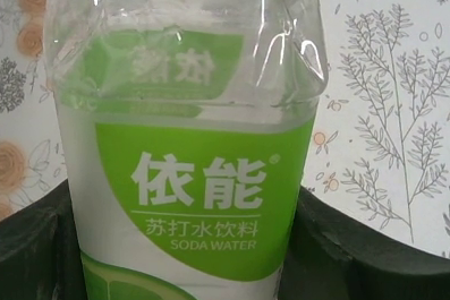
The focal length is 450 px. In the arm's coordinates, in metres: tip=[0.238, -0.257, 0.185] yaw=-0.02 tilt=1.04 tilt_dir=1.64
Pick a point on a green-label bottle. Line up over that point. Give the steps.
Green-label bottle: pixel (190, 186)
Spot straight below the gripper: (184, 174)
Error right in the picture ≈ 0.011 m
Error up in the picture ≈ -0.006 m
Picture right, in the arm's axes = (cos(yaw), sin(yaw)) = (cos(-0.02), sin(-0.02)) = (1.000, -0.020)
Picture up, in the arm's axes = (-sin(yaw), cos(yaw)) = (0.020, 1.000)
Move = error right × picture right + error up × picture up = 0.011 × (1.000, -0.020) + (-0.006) × (0.020, 1.000) = (0.011, -0.006) m
New position = tip + move = (0.238, -0.257) + (0.011, -0.006) = (0.249, -0.263) m
Length of the move = √(0.011² + (-0.006)²) = 0.013 m
Lined up before the move (within 0.02 m)? 0.013 < 0.02, so yes
